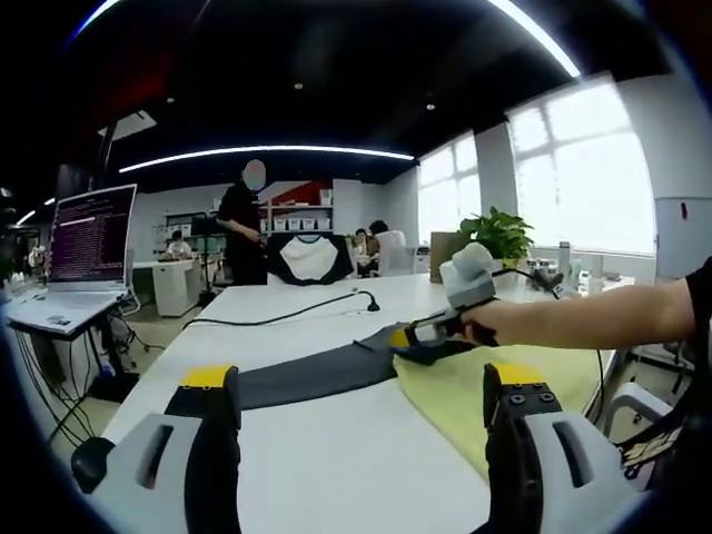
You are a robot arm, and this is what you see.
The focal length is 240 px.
The spot at pixel x=522, y=251 appears at a camera distance of 3.0 ft.
Compared with the spot at pixel x=329, y=274, the spot at pixel x=316, y=142 is farther from the lens by 7.7 ft.
The range from the camera to the spot at pixel x=193, y=278 is 10.1 ft.
The depth at the spot at pixel x=523, y=284 is 3.2 ft.
